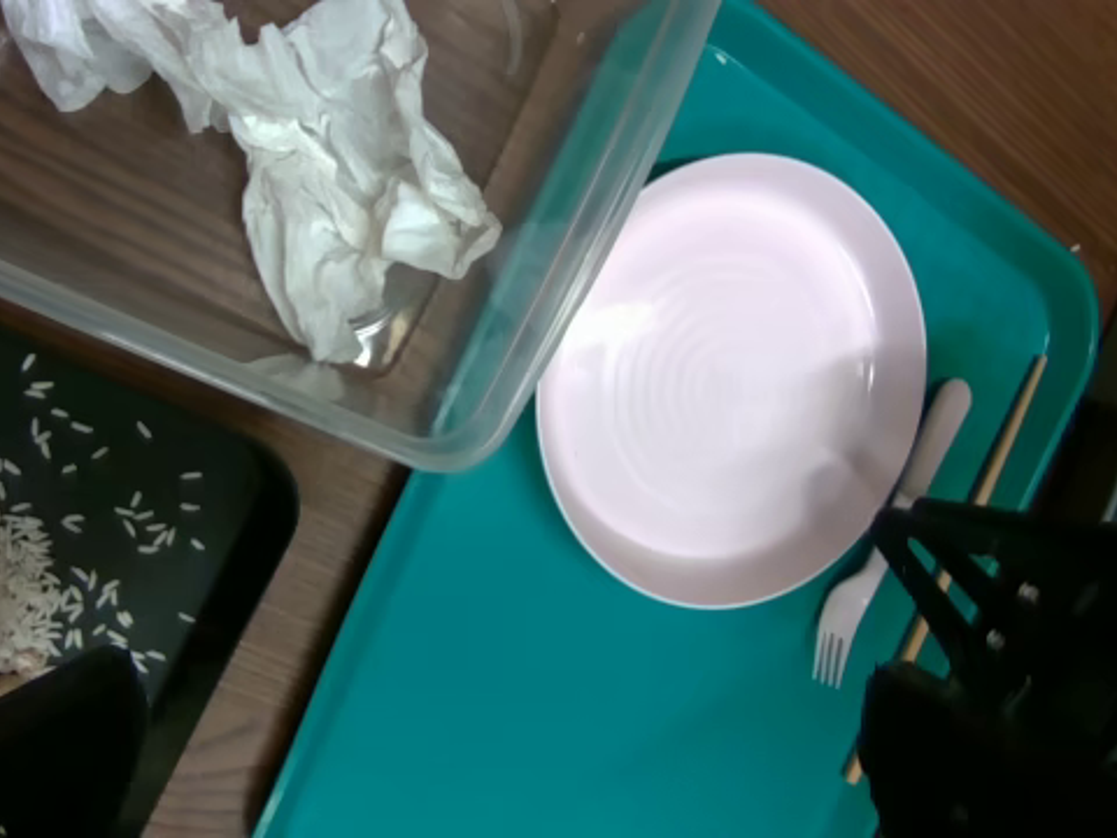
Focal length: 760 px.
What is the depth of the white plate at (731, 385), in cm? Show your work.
Actual span: about 18.7 cm
Edges: (634, 587), (847, 190)
Apparent span = sqrt((847 - 634)^2 + (587 - 190)^2) = 451 px
Distance = focal length * actual span / apparent span = 760 * 18.7 / 451 = 31.5 cm
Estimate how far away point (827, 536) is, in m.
0.346
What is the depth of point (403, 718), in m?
0.308
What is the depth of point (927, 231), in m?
0.354
